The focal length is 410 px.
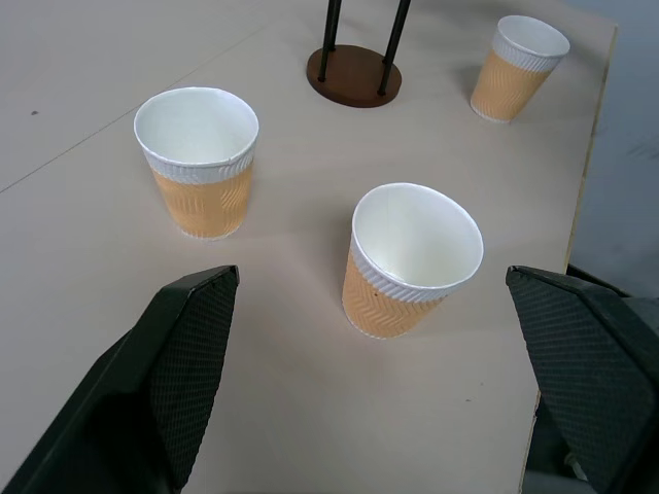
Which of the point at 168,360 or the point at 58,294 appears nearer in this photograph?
the point at 168,360

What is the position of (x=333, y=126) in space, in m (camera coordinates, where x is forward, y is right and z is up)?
(0.392, 0.002, 0.120)

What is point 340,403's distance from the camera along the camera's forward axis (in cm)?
24.8

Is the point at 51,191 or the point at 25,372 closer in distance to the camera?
the point at 25,372

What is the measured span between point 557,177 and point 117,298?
15.70 inches

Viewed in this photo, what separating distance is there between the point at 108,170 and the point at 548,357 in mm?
340

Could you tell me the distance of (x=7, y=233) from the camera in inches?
11.07

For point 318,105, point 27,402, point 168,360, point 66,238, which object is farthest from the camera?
point 318,105

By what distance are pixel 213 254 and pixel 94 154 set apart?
14.3 cm

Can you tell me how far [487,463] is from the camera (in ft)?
0.791

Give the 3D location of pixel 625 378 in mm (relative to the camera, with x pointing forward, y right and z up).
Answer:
(65, 48, -21)

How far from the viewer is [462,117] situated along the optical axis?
42.9 cm

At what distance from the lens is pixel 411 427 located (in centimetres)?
24.6

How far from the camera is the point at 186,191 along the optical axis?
0.245m

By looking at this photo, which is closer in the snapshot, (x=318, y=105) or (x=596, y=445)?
(x=596, y=445)

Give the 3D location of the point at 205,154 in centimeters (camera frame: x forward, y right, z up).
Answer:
(29.0, -9.0, 6.8)

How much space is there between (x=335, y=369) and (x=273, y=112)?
10.04 inches

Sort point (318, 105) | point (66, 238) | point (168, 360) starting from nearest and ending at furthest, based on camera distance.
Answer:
point (168, 360) → point (66, 238) → point (318, 105)

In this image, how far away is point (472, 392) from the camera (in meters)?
0.264

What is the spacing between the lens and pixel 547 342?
0.287ft

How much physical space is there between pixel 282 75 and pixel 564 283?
0.408m

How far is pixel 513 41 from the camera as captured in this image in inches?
14.31

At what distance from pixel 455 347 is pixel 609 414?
21.8cm
